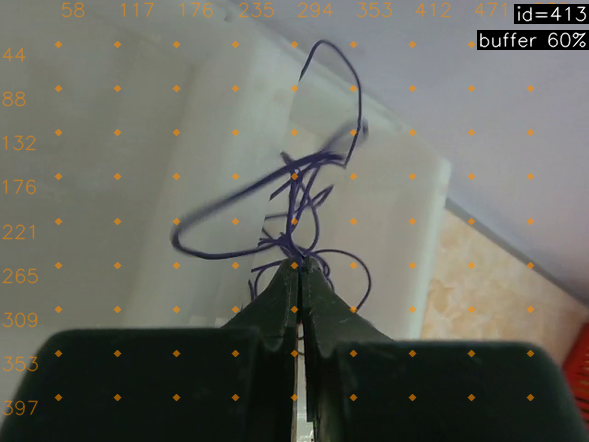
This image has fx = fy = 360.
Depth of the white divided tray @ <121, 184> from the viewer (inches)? About 6.8 inches
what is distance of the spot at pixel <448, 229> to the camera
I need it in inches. About 13.4 inches
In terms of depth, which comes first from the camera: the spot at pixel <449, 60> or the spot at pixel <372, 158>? The spot at pixel <449, 60>
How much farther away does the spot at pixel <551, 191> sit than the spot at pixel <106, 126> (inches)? About 4.5 inches
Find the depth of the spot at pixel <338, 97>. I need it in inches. About 8.2 inches
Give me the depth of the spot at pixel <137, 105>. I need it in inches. About 6.9 inches
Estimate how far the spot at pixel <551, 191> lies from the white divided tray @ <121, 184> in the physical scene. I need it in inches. About 12.1 inches
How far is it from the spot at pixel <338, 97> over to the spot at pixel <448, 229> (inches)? About 7.7 inches
